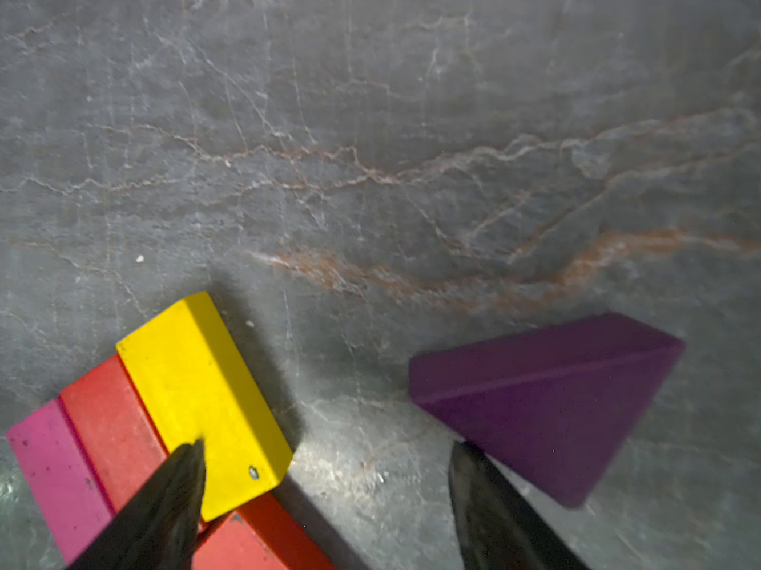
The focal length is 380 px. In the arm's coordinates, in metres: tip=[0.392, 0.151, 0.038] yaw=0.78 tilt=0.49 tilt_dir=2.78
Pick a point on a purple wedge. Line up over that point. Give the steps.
Purple wedge: pixel (543, 401)
Where the gripper would land: (348, 409)
Offset right in the picture ~ 0.047 m
Offset up in the picture ~ 0.019 m
Picture right, in the arm's axes = (cos(yaw), sin(yaw)) = (cos(0.78), sin(0.78)) = (0.711, 0.703)
Picture up, in the arm's axes = (-sin(yaw), cos(yaw)) = (-0.703, 0.711)
Move = offset right * picture right + offset up * picture up = 0.047 * (0.711, 0.703) + 0.019 * (-0.703, 0.711) = (0.020, 0.047) m
New position = tip + move = (0.392, 0.151) + (0.020, 0.047) = (0.412, 0.198) m
Length of the move = sqrt(0.020**2 + 0.047**2) = 0.051 m
Already lined up (within 0.02 m)? 0.051 >= 0.02, so no
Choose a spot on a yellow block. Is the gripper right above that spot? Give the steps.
Yellow block: pixel (198, 401)
Where the gripper would land: (348, 409)
Offset right in the picture ~ -0.045 m
Offset up in the picture ~ 0.004 m
Picture right, in the arm's axes = (cos(yaw), sin(yaw)) = (cos(0.78), sin(0.78)) = (0.711, 0.703)
Picture up, in the arm's axes = (-sin(yaw), cos(yaw)) = (-0.703, 0.711)
Move = offset right * picture right + offset up * picture up = -0.045 * (0.711, 0.703) + 0.004 * (-0.703, 0.711) = (-0.035, -0.029) m
New position = tip + move = (0.392, 0.151) + (-0.035, -0.029) = (0.357, 0.122) m
Length of the move = sqrt((-0.035)**2 + (-0.029)**2) = 0.045 m
Lined up (within 0.02 m)? 0.045 >= 0.02, so no
